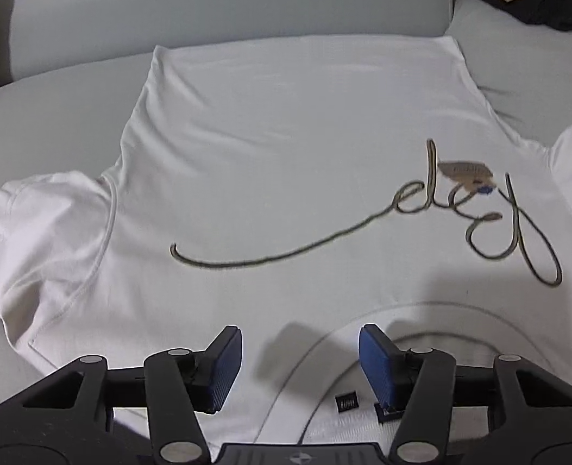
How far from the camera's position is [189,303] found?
0.716 feet

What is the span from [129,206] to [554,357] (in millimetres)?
296

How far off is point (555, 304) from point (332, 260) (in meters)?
0.144

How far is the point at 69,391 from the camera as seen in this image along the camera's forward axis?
3.16 inches

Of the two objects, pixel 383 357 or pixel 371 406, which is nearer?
pixel 383 357

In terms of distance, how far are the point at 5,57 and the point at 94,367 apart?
2.540 ft

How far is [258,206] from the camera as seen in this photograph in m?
0.285

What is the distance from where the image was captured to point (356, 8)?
0.557 meters

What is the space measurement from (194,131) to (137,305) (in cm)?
21.6

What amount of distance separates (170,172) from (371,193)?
0.163 m

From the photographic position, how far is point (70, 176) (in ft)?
0.954

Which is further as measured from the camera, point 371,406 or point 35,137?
point 35,137

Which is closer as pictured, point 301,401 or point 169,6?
point 301,401

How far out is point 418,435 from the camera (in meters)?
0.064

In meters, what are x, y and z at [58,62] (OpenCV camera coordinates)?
(-0.401, -0.299, 0.582)

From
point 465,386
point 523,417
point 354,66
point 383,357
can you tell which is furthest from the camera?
point 354,66

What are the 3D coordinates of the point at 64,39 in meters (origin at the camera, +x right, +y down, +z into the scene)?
(-0.388, -0.336, 0.567)

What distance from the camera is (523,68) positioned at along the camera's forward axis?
0.419 m

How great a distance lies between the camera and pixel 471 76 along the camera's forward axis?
0.482 m

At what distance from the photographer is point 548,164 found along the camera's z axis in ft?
1.106

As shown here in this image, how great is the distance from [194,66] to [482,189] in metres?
0.388

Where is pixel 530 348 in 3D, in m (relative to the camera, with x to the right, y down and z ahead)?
(0.134, 0.064, 0.186)

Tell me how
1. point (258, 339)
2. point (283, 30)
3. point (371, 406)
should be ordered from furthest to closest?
point (283, 30), point (258, 339), point (371, 406)
